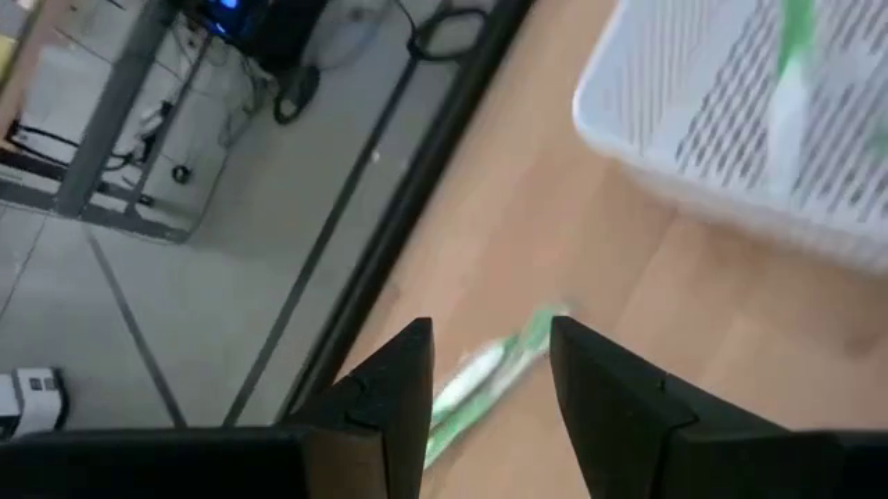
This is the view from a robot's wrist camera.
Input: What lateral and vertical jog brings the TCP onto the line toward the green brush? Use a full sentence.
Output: The end effector points straight at the green brush after shifting 0.133 m right and 0.064 m up.
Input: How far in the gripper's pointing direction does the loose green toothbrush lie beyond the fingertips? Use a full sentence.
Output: The along-axis distance from the fingertips to the loose green toothbrush works out to 0.124 m.
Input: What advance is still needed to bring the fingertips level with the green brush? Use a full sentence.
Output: Along the gripper's pointing direction, the green brush lies ahead of the fingertips by 0.104 m.
